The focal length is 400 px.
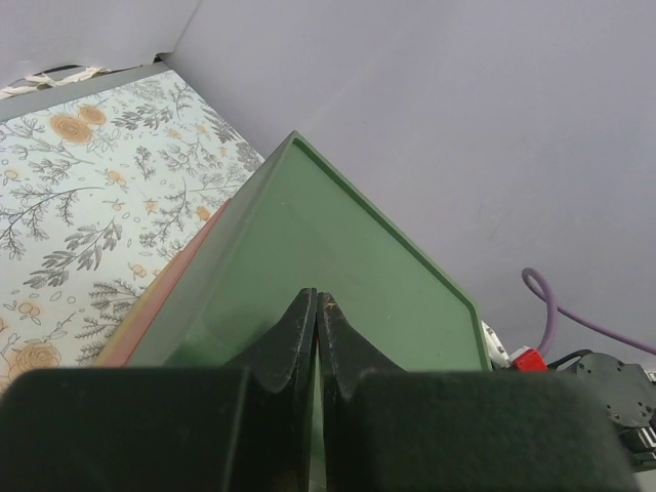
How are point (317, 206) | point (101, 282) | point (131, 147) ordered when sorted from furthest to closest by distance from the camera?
point (131, 147), point (101, 282), point (317, 206)

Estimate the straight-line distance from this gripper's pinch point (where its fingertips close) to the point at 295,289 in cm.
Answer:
2.5

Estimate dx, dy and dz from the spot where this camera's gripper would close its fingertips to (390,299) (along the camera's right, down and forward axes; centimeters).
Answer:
(4.0, 0.9, 7.1)

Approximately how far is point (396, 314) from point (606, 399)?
205 millimetres

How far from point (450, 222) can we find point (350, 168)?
0.20 meters

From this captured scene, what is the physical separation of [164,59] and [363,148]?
14.22 inches

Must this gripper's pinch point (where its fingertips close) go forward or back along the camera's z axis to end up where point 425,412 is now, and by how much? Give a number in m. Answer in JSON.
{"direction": "back", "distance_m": 0.118}

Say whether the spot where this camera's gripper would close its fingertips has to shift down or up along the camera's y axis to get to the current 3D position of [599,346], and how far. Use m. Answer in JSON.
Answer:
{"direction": "down", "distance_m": 0.163}

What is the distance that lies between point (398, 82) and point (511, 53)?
0.16 metres

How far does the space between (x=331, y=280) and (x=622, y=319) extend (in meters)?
0.76

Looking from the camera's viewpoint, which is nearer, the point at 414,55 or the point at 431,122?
the point at 414,55

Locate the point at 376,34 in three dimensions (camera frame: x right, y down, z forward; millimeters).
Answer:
(82, -311, 576)

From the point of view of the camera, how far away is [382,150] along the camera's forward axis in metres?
0.66

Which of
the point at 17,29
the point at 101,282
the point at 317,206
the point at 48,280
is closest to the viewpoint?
the point at 317,206

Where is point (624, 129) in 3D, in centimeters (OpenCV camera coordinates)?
(43.1, -17.0, 56.1)

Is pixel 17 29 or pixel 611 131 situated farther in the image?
pixel 611 131

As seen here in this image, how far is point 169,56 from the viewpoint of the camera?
2.166 feet

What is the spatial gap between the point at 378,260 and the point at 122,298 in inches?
9.77

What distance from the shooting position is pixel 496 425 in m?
0.03

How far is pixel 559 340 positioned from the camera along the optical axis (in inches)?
30.26

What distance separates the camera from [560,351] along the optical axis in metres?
0.78

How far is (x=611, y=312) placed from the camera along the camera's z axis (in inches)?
28.18

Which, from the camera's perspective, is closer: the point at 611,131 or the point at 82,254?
the point at 82,254

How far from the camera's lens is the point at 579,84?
1.800 feet

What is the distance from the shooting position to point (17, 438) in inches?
1.21

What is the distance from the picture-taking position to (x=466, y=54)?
0.56 meters

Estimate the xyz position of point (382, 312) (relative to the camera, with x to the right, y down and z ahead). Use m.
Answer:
(0.033, 0.032, 0.209)
